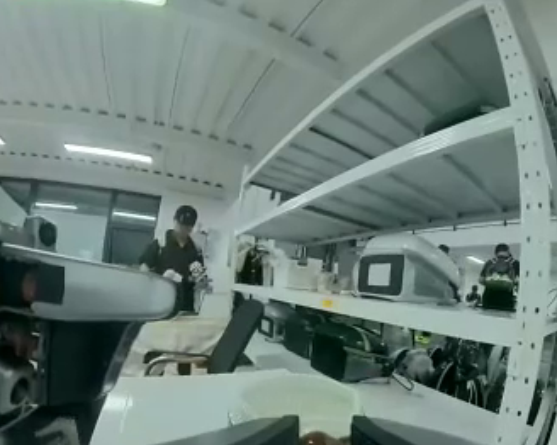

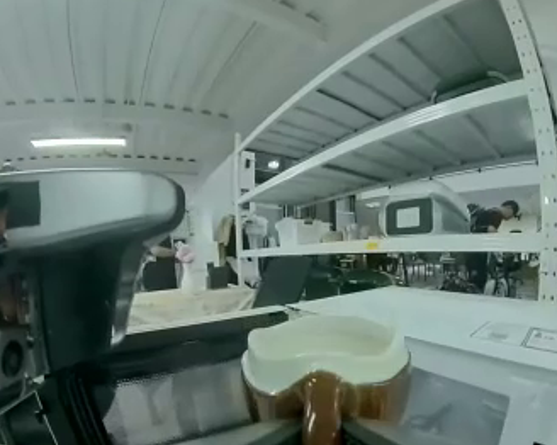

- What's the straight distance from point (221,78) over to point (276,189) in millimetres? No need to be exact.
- about 1823 mm
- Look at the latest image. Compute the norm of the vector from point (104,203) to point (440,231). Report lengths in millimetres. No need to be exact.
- about 997 mm
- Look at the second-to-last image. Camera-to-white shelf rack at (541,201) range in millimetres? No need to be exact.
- about 300 mm
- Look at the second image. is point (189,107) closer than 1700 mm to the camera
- nope
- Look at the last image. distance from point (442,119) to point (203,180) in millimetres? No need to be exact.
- about 5051 mm
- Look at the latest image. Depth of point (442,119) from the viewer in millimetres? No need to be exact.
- about 710 mm
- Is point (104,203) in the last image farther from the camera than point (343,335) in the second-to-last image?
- nope
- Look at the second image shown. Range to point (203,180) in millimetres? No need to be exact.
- about 5323 mm
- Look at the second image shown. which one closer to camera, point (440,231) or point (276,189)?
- point (440,231)
